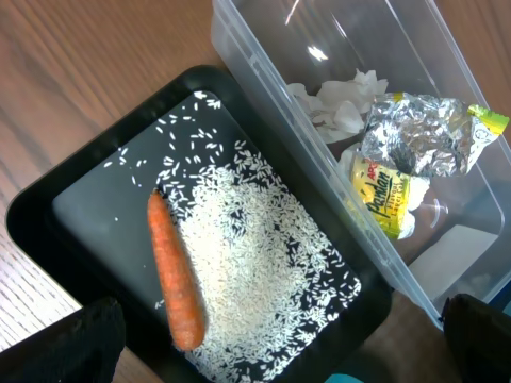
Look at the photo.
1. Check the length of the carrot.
approximately 13.0 cm
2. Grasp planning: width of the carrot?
approximately 2.6 cm
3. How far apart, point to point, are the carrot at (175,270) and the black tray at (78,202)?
approximately 9.3 cm
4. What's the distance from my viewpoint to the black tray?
approximately 26.9 cm
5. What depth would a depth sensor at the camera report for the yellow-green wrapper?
approximately 31.0 cm
